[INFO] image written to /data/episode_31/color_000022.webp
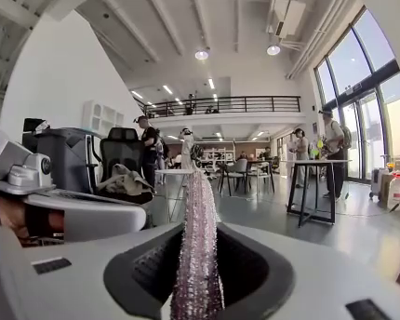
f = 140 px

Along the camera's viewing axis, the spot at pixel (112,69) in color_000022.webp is 2.80 metres out.
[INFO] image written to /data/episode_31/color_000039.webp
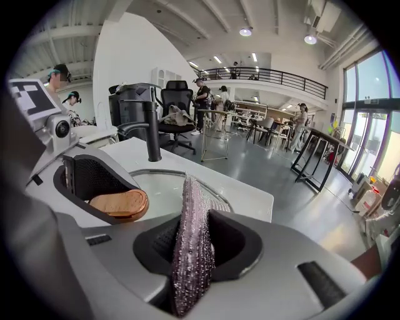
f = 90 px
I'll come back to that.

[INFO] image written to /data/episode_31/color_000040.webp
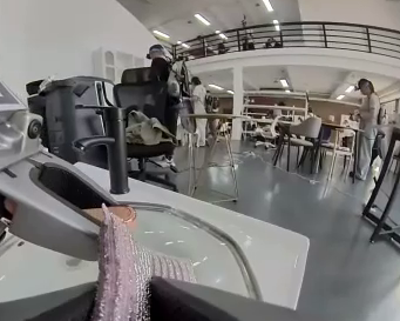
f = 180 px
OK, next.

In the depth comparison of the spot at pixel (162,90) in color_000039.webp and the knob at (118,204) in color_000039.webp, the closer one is the knob at (118,204) in color_000039.webp.
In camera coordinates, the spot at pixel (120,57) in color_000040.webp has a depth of 2.72 metres.
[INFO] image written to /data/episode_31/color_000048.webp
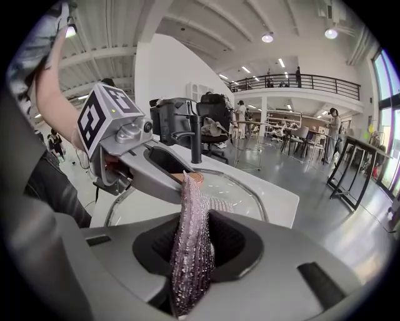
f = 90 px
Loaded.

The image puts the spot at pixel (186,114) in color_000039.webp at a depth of 1.18 metres.
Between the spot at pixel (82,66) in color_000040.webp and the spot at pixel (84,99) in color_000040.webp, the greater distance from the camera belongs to the spot at pixel (82,66) in color_000040.webp.
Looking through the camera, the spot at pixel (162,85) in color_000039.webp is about 2.11 metres away.
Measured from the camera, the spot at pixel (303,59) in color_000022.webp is 3.89 metres away.
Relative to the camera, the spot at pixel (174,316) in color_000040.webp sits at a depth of 0.06 metres.
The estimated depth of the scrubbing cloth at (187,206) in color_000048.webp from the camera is 0.08 metres.
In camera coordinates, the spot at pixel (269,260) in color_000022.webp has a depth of 0.06 metres.
